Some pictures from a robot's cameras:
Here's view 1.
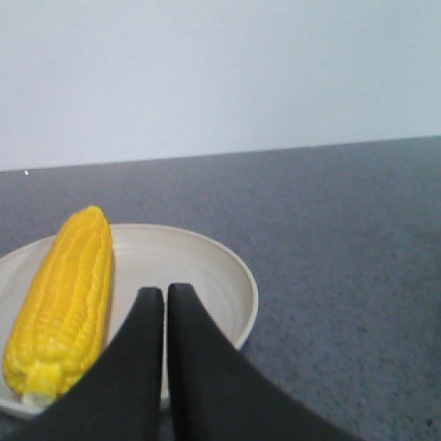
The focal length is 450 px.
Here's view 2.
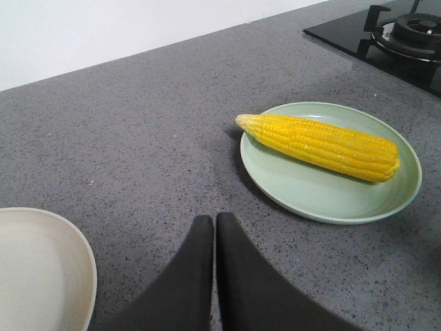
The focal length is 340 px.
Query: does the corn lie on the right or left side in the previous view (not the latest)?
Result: Left.
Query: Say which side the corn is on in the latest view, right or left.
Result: Right.
